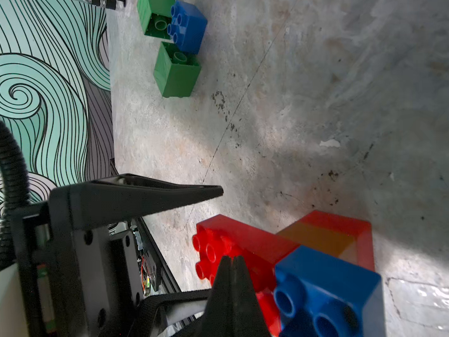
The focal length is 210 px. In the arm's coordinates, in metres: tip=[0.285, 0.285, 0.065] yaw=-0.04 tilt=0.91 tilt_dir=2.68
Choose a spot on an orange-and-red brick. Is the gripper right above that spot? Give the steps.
Orange-and-red brick: pixel (328, 237)
Spot straight below the gripper: (307, 221)
Offset right in the picture ≈ 0.025 m
Offset up in the picture ≈ 0.009 m (as if seen from straight overhead; perspective puts the point's pixel below the landing spot)
Picture right, in the arm's axes = (cos(yaw), sin(yaw)) = (cos(-0.04), sin(-0.04)) = (0.999, -0.040)
Picture up, in the arm's axes = (-sin(yaw), cos(yaw)) = (0.040, 0.999)
Move = offset right · picture right + offset up · picture up = 0.025 · (0.999, -0.040) + 0.009 · (0.040, 0.999) = (0.025, 0.008) m
Target = tip + move = (0.285, 0.285) + (0.025, 0.008) = (0.310, 0.293) m
Length of the move = √(0.025² + 0.008²) = 0.026 m
Lined up (within 0.02 m)? 0.026 ≥ 0.02, so no
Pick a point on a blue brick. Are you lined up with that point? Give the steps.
Blue brick: pixel (328, 286)
Spot straight below the gripper: (307, 221)
Offset right in the picture ≈ 0.041 m
Offset up in the picture ≈ 0.012 m (as if seen from straight overhead; perspective puts the point's pixel below the landing spot)
Picture right, in the arm's axes = (cos(yaw), sin(yaw)) = (cos(-0.04), sin(-0.04)) = (0.999, -0.040)
Picture up, in the arm's axes = (-sin(yaw), cos(yaw)) = (0.040, 0.999)
Move = offset right · picture right + offset up · picture up = 0.041 · (0.999, -0.040) + 0.012 · (0.040, 0.999) = (0.041, 0.010) m
Target = tip + move = (0.285, 0.285) + (0.041, 0.010) = (0.326, 0.295) m
Length of the move = √(0.041² + 0.010²) = 0.042 m
Lined up (within 0.02 m)? 0.042 ≥ 0.02, so no
